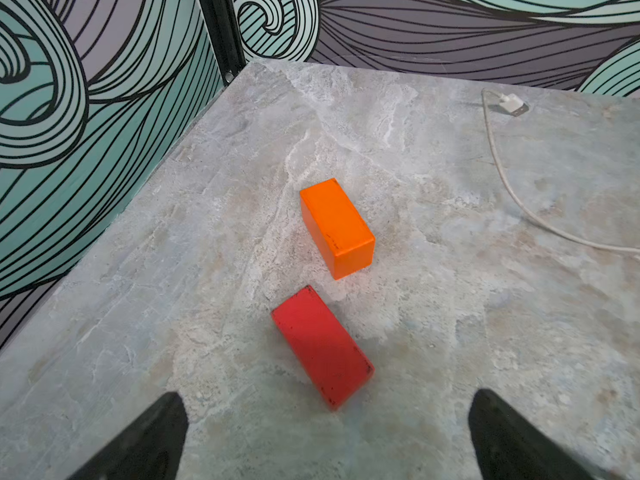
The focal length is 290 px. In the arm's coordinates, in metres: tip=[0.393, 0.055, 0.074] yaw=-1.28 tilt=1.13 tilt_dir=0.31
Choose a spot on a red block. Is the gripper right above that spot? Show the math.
Red block: at (338, 367)
Going straight down, the gripper lands at: (331, 432)
Error right in the picture ~ 0.004 m
Error up in the picture ~ 0.027 m
Picture right, in the arm's axes = (cos(yaw), sin(yaw)) = (cos(-1.28), sin(-1.28)) = (0.287, -0.958)
Picture up, in the arm's axes = (-sin(yaw), cos(yaw)) = (0.958, 0.287)
Move = error right * picture right + error up * picture up = 0.004 * (0.287, -0.958) + 0.027 * (0.958, 0.287) = (0.027, 0.004) m
New position = tip + move = (0.393, 0.055) + (0.027, 0.004) = (0.420, 0.059) m
Distance to move = sqrt(0.027**2 + 0.004**2) = 0.027 m
Lined up (within 0.02 m)? 0.027 >= 0.02, so no
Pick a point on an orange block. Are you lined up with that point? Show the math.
Orange block: at (335, 225)
Going straight down, the gripper lands at: (331, 432)
Error right in the picture ~ 0.004 m
Error up in the picture ~ 0.105 m
Picture right, in the arm's axes = (cos(yaw), sin(yaw)) = (cos(-1.28), sin(-1.28)) = (0.287, -0.958)
Picture up, in the arm's axes = (-sin(yaw), cos(yaw)) = (0.958, 0.287)
Move = error right * picture right + error up * picture up = 0.004 * (0.287, -0.958) + 0.105 * (0.958, 0.287) = (0.102, 0.026) m
New position = tip + move = (0.393, 0.055) + (0.102, 0.026) = (0.495, 0.081) m
Distance to move = sqrt(0.102**2 + 0.026**2) = 0.105 m
Lined up (within 0.02 m)? 0.105 >= 0.02, so no
